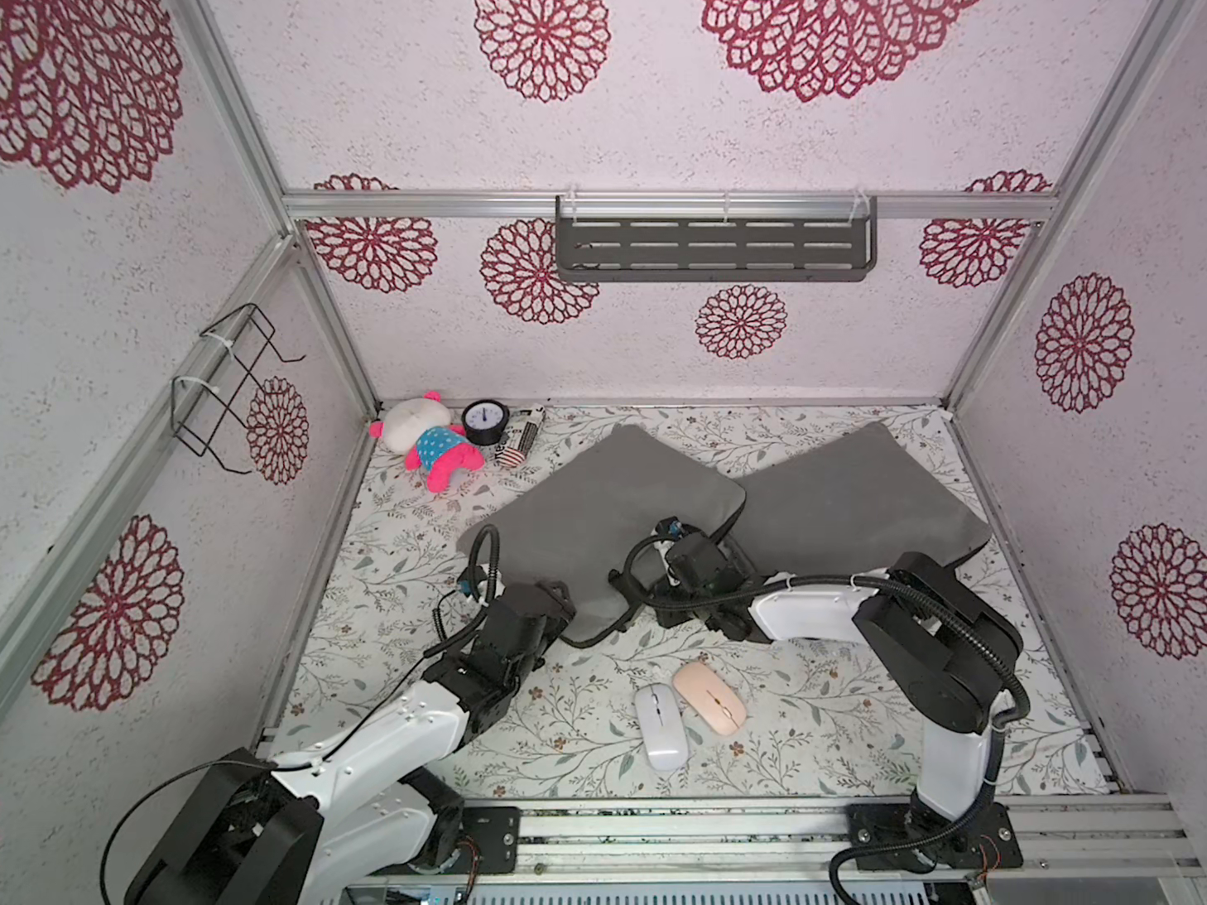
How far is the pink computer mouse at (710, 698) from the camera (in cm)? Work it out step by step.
Actual size ~ 12.1 cm
Opposite edges: (680, 664), (739, 732)
Apparent size = sqrt((739 - 680)**2 + (732 - 664)**2) = 90 px
Focal length ~ 620 px
Depth = focal length * actual size / apparent size = 620 * 12.1 / 90 = 83.4 cm
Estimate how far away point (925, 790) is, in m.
0.65
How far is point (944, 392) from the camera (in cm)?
126.9
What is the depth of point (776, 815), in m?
0.79
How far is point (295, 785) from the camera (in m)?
0.45
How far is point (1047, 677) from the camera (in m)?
0.89
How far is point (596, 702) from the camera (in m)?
0.87
